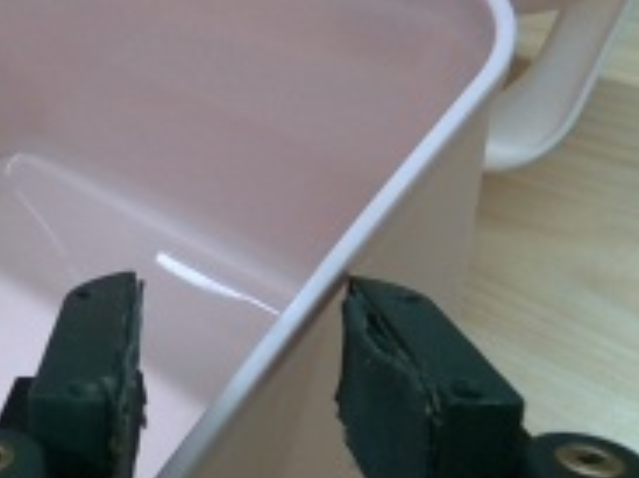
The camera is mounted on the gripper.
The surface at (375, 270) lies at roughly 4.5in from the camera.
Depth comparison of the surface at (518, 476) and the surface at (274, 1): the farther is the surface at (274, 1).
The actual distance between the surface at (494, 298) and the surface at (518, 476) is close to 7.1in.
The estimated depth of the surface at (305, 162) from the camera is 8.7in.
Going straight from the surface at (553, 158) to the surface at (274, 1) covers 5.3in.
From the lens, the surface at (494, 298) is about 9.8in away.
